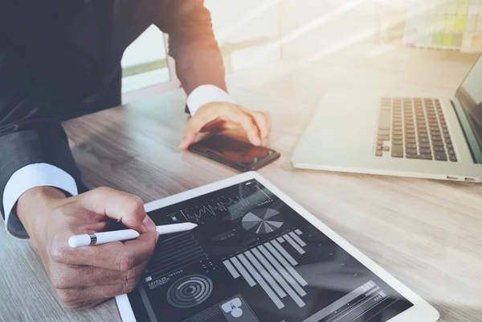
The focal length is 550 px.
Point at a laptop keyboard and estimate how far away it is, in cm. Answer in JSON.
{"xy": [414, 130], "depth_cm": 84.3}
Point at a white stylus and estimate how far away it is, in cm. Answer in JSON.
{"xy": [123, 235], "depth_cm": 60.8}
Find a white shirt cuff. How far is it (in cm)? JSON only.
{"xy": [206, 97], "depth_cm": 104.5}
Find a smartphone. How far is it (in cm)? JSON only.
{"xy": [234, 152], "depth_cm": 87.0}
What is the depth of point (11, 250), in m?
0.696
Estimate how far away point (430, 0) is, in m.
1.410
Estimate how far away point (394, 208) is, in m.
0.710
